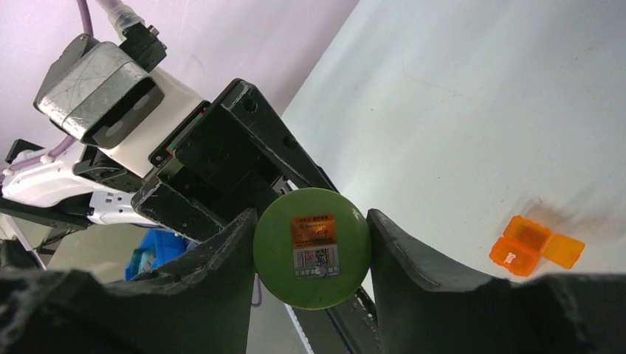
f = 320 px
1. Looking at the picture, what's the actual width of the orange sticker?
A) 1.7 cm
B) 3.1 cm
A
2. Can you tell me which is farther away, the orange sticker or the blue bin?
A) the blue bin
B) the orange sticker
A
